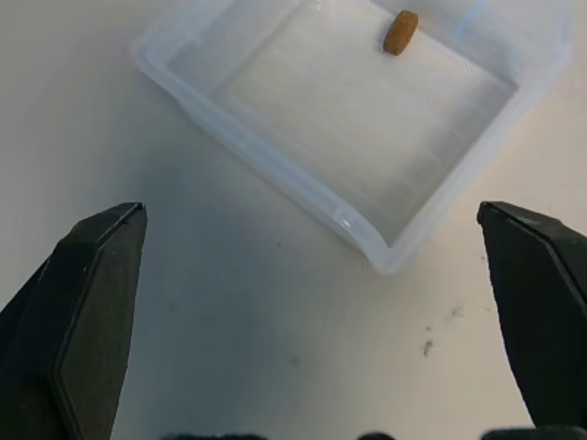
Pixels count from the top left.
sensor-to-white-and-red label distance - Not in this picture
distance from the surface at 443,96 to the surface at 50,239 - 161 millimetres
